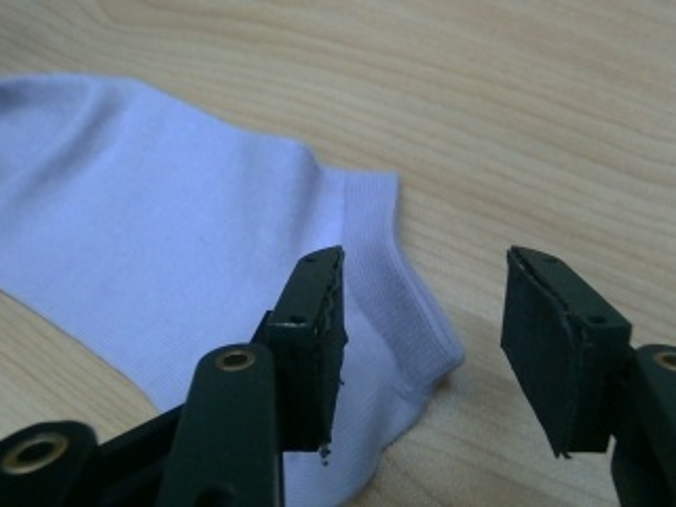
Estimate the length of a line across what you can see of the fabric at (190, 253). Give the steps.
True size ≈ 8.4 cm
Endpoints: (109, 363), (277, 137)
Size in the image = √((277 − 109)² + (363 − 137)²) = 282 px
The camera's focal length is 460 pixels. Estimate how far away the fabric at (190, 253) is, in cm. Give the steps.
Distance = focal length × true size / size in the image = 460 × 8.4 / 282 = 13.7 cm
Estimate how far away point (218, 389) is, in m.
0.060
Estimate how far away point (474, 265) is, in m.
0.135
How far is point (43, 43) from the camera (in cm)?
18.4
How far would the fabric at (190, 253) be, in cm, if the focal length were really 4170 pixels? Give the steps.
Distance = focal length × true size / size in the image = 4170 × 8.4 / 282 = 124.2 cm
